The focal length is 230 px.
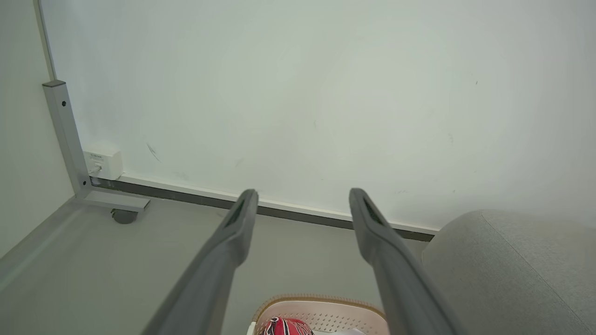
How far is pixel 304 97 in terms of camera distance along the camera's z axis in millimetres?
621

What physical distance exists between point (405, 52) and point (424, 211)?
1.864 feet

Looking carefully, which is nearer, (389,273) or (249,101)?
(389,273)

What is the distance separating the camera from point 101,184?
70.6 cm

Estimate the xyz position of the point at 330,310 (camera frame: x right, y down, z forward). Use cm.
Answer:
(6.7, 28.3, 47.4)

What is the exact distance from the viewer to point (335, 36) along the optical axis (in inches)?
21.50

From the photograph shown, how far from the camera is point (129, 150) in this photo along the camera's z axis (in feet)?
2.256

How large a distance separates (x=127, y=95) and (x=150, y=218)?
36.5cm

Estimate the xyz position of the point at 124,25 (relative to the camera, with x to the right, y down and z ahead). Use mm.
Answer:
(-418, -364, 520)

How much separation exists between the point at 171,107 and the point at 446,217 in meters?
1.019

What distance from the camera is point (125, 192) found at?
73.4cm

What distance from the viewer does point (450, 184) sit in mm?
783

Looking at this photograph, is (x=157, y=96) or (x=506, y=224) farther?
(x=157, y=96)

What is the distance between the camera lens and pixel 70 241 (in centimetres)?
56.6

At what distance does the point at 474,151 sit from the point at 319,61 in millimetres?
574

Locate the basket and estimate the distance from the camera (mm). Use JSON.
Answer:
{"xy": [321, 310], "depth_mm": 473}

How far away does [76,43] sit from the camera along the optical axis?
0.534 metres

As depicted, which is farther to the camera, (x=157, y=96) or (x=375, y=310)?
(x=157, y=96)
